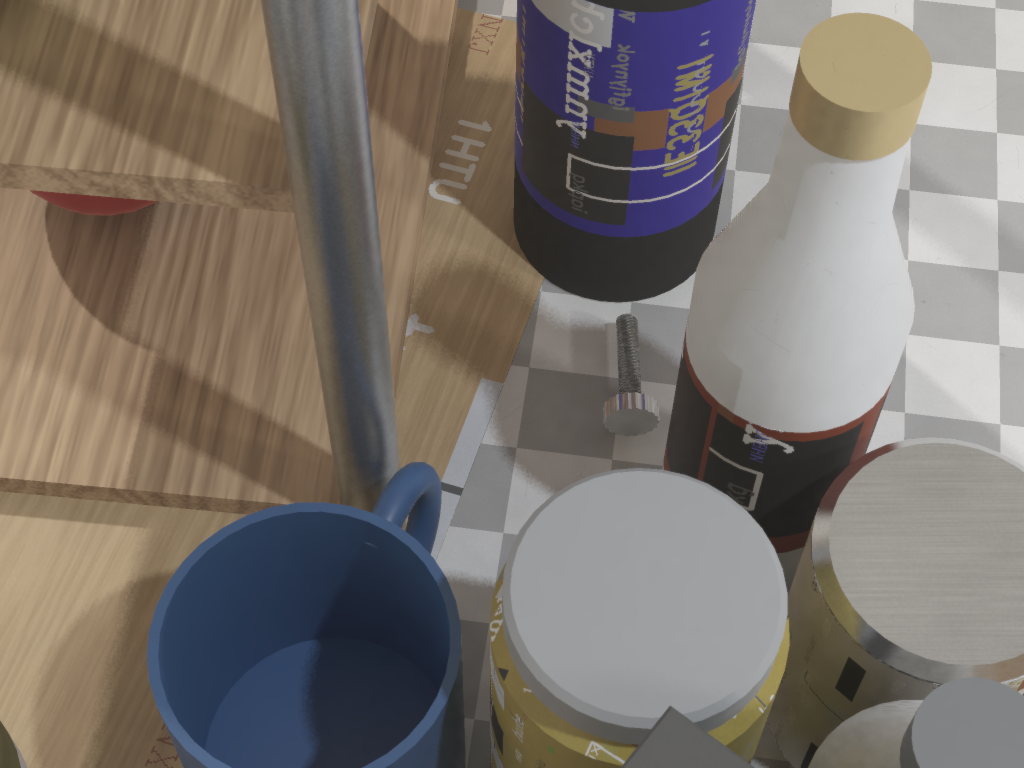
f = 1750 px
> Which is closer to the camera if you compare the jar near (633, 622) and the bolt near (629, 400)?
jar
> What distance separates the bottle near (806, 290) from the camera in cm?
44.2
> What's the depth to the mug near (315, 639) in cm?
56.6
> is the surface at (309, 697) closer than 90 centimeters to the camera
yes
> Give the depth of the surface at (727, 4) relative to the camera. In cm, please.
52.3
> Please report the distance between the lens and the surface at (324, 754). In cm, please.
54.6
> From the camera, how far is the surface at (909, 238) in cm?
65.9
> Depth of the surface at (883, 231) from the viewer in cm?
43.7
